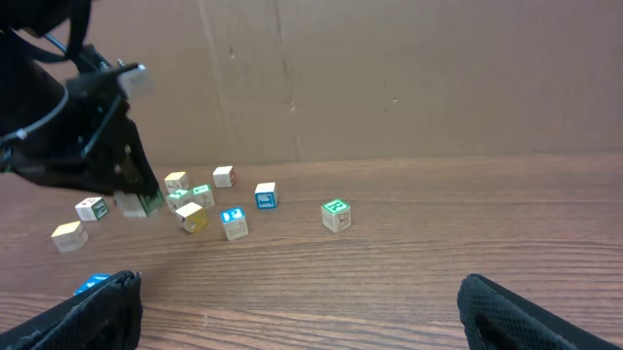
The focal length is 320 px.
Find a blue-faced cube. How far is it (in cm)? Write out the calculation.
Location: (232, 217)
Edges: (230, 209), (239, 237)
Size in pixels = sqrt((239 - 230)^2 + (237 - 209)^2) = 29 px
Actual size ≈ 4.0 cm
Depth = focal length * actual size / size in pixels = 320 * 4.0 / 29 = 44.1 cm
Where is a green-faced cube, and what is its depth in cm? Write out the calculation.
Location: (336, 209)
Edges: (334, 199), (337, 231)
Size in pixels = sqrt((337 - 334)^2 + (231 - 199)^2) = 32 px
Actual size ≈ 4.3 cm
Depth = focal length * actual size / size in pixels = 320 * 4.3 / 32 = 43.0 cm
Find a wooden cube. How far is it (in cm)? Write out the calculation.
Location: (70, 236)
Edges: (64, 225), (76, 249)
Size in pixels = sqrt((76 - 64)^2 + (249 - 225)^2) = 27 px
Actual size ≈ 4.0 cm
Depth = focal length * actual size / size in pixels = 320 * 4.0 / 27 = 47.4 cm
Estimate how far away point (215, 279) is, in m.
0.369
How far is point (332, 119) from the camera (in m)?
0.603
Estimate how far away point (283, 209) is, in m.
0.494
